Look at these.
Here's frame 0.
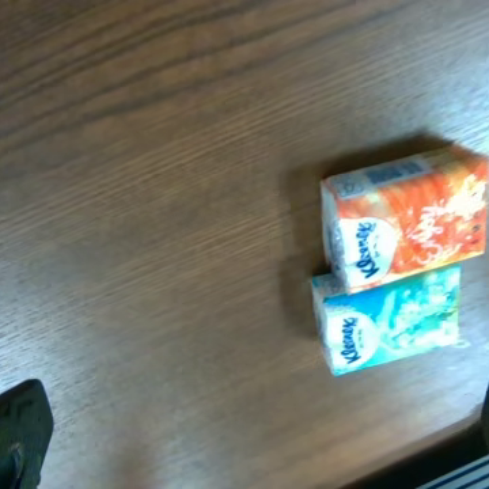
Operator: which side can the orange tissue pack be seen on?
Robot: right
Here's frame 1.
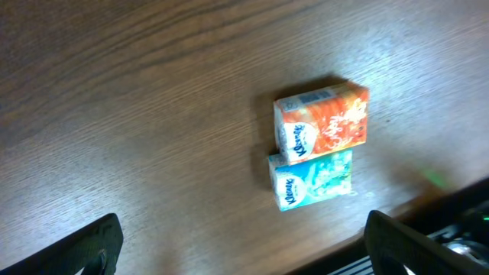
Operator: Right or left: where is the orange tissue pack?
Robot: right
